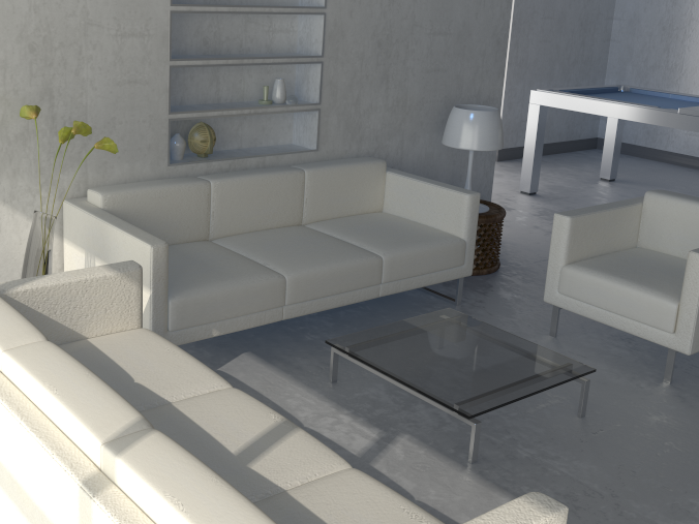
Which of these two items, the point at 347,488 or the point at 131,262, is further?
the point at 131,262

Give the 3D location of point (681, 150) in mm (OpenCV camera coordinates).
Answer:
(3144, -1066, 8876)

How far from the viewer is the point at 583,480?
3223 millimetres

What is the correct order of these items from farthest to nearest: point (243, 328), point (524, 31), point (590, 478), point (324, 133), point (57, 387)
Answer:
point (524, 31), point (324, 133), point (243, 328), point (590, 478), point (57, 387)

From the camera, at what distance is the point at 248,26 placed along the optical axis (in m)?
4.69

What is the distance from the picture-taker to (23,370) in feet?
7.30

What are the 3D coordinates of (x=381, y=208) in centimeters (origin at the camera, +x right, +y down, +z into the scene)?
(17, -30, 506)

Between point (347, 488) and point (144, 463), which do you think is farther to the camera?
point (347, 488)

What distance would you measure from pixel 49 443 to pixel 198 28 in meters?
2.94

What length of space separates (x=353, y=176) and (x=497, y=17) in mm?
1574

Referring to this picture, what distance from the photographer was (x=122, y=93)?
4083 mm

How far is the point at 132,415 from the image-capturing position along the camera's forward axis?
2033 millimetres

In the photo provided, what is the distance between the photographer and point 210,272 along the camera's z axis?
12.6 ft

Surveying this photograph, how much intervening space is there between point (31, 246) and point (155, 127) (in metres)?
0.98

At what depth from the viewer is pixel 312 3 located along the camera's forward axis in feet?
15.7

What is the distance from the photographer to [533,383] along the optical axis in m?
3.48

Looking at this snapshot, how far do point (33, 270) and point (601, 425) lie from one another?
89.6 inches

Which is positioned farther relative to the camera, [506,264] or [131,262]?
[506,264]

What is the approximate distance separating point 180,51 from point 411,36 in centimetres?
140

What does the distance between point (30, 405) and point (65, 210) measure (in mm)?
1968

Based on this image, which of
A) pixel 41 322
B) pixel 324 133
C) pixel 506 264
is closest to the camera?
pixel 41 322

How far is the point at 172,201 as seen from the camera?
4.14m

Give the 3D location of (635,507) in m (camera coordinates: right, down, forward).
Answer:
(0.92, 0.79, 3.08)
